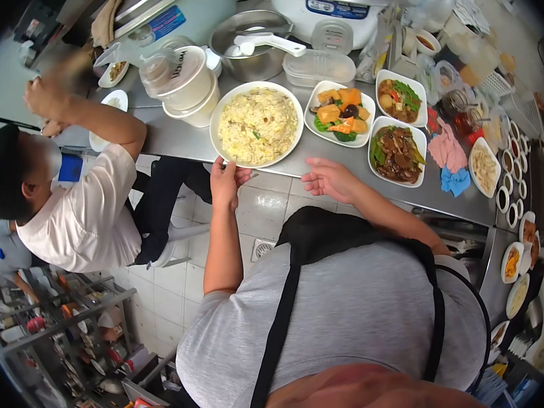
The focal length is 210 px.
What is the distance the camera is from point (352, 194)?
1.187 ft

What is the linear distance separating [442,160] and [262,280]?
0.528 metres

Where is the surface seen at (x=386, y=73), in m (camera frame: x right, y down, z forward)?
(0.282, -0.322, 0.384)

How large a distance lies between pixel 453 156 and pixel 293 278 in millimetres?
526

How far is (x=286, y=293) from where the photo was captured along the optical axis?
0.204m

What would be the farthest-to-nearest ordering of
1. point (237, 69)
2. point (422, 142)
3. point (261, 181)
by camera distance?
1. point (261, 181)
2. point (237, 69)
3. point (422, 142)

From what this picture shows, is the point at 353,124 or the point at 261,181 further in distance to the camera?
the point at 261,181

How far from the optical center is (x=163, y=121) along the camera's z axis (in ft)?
1.633

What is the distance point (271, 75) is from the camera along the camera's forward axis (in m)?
0.454

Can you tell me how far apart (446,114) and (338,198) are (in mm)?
434

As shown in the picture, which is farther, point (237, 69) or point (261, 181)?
point (261, 181)

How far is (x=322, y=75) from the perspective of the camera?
15.82 inches

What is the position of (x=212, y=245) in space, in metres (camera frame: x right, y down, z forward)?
(-0.114, 0.079, 0.384)

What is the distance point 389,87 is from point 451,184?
0.302m

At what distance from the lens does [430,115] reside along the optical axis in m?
0.418

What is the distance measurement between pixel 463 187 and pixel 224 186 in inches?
24.01

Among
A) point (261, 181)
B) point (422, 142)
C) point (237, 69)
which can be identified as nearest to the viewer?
point (422, 142)

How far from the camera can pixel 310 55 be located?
1.305 ft

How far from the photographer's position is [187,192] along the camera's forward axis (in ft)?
4.530

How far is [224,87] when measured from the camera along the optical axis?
48.1 centimetres

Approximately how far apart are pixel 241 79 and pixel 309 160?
0.278m

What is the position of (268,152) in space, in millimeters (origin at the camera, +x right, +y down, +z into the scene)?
(-7, -106, 423)
